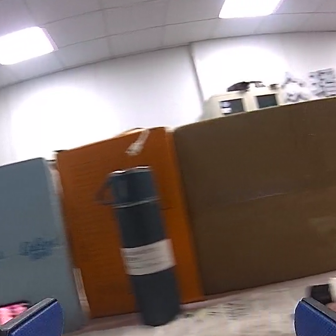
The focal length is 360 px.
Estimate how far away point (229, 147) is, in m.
0.551
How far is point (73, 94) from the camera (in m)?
3.937
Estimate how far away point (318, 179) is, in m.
0.537
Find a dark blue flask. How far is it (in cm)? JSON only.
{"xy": [148, 251], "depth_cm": 48.5}
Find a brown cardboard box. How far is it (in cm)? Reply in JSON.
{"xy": [300, 194], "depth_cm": 54.4}
